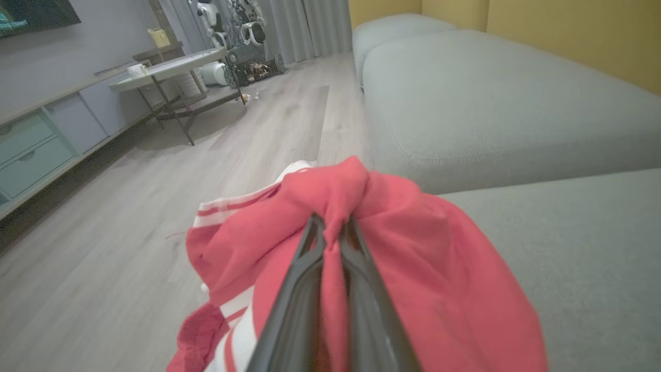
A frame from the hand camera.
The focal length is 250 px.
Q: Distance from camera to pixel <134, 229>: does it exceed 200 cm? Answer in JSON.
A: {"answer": false}
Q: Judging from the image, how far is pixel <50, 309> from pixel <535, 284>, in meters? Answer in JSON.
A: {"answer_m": 1.270}
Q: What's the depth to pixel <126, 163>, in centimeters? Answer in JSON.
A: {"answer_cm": 166.5}
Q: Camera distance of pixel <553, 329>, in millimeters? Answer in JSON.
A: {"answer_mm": 174}
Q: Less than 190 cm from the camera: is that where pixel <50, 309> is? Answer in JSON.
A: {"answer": true}
